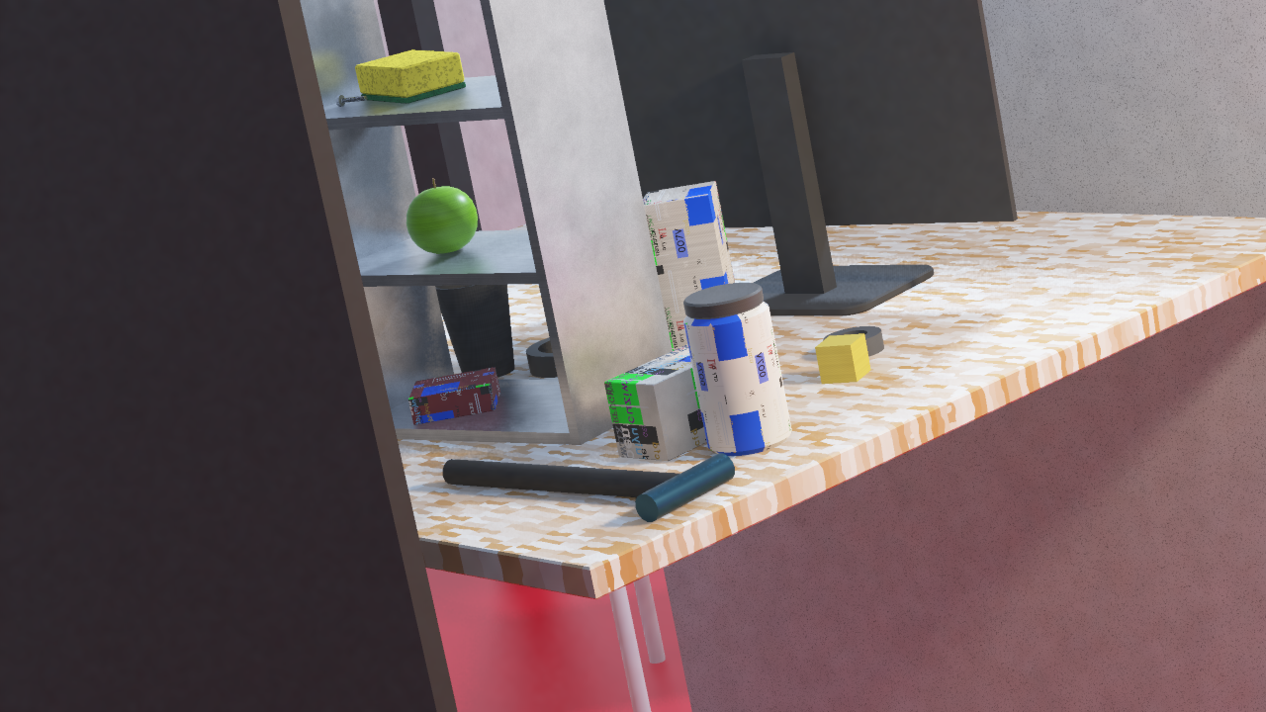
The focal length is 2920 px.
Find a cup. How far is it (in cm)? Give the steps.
Location: (479, 325)
Endpoints: (448, 333), (510, 327)
Apparent size = √((510 − 448)² + (333 − 327)²) = 62 px
Real size ≈ 6.8 cm
Distance = focal length × real size / apparent size = 2920 × 6.8 / 62 = 320.3 cm
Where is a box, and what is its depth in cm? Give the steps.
Location: (657, 408)
Endpoints: (645, 363), (665, 460)
Apparent size = √((665 − 645)² + (460 − 363)²) = 99 px
Real size ≈ 10.0 cm
Distance = focal length × real size / apparent size = 2920 × 10.0 / 99 = 294.9 cm
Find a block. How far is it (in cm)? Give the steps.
Location: (843, 358)
Endpoints: (818, 363), (867, 354)
Apparent size = √((867 − 818)² + (363 − 354)²) = 50 px
Real size ≈ 5.0 cm
Distance = focal length × real size / apparent size = 2920 × 5.0 / 50 = 292.0 cm
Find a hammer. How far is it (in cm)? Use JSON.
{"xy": [597, 481], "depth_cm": 268.0}
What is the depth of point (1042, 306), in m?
3.06
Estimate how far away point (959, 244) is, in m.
3.40
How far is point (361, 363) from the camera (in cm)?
231.3
